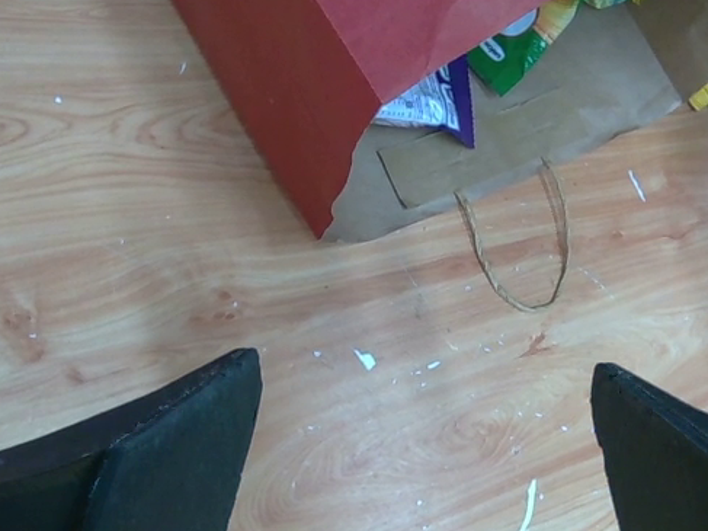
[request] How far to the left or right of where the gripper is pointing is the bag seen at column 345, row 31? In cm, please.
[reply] 2.8 cm to the left.
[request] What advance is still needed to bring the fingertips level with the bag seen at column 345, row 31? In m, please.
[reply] ~0.100 m.
